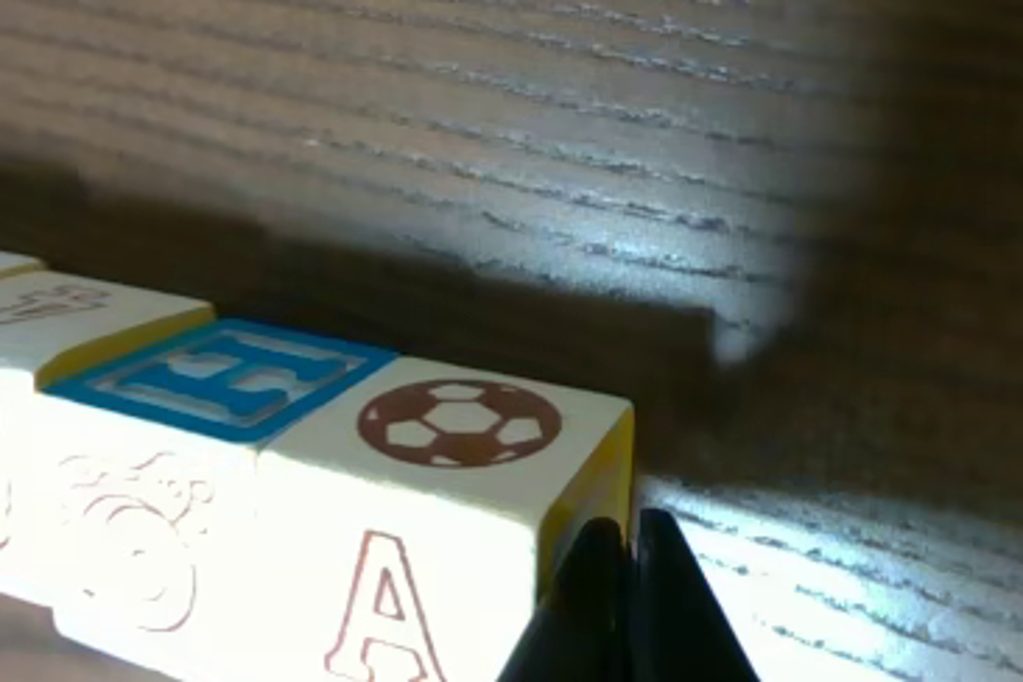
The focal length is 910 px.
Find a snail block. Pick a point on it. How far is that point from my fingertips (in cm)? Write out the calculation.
Where the fingertips would meet: pixel (604, 592), depth ≈ 9.5 cm
Snail block: pixel (163, 420), depth ≈ 9.2 cm
Forward = object depth − fingertip depth = 9.2 − 9.5 = -0.3 cm
Right of the fingertips ≈ -4.5 cm
Down from the fingertips ≈ -1.8 cm
Distance = √(forward² + right² + down²) = √((-0.3)² + (-4.5)² + (-1.8)²) = 4.9 cm
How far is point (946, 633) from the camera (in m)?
0.101
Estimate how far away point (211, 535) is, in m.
0.091
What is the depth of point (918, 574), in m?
0.100
